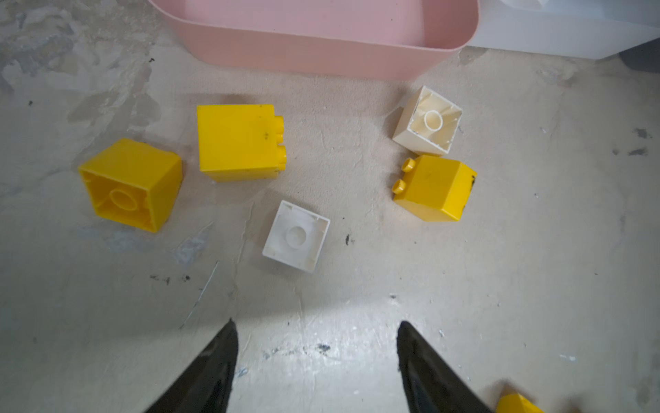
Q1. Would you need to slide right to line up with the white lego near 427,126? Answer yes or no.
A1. Yes

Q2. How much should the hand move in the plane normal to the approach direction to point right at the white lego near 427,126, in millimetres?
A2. right by 72, then up by 60

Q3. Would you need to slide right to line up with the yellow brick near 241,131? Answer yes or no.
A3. No

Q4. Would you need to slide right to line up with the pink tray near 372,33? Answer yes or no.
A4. Yes

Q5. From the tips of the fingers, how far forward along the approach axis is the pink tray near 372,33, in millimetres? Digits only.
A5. 140

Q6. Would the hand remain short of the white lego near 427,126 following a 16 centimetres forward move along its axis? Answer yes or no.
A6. No

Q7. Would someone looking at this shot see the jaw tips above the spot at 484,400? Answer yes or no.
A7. Yes

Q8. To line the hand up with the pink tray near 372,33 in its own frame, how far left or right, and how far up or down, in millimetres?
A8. right by 43, then up by 113

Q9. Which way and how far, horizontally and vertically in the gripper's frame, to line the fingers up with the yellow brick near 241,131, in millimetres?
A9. left by 37, then up by 64

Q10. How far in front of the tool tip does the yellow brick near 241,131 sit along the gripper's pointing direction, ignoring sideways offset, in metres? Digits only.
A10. 0.059

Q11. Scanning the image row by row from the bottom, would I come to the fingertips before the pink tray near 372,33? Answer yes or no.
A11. Yes

